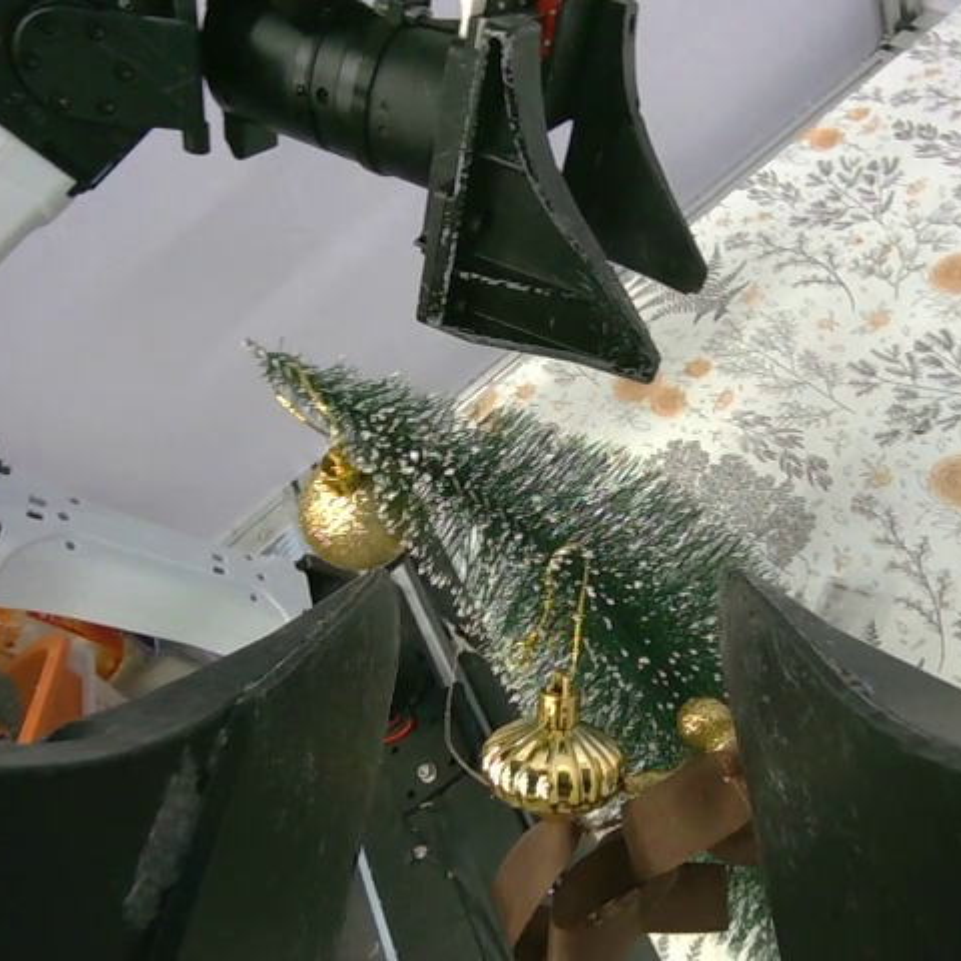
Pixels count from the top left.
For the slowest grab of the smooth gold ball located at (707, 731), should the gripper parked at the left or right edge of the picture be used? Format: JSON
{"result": "left"}
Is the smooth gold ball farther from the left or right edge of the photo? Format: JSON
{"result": "left"}
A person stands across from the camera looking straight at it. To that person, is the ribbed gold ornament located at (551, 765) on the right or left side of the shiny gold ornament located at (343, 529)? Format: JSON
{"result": "left"}
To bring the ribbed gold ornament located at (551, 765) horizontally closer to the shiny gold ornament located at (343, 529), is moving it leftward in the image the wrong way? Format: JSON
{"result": "no"}
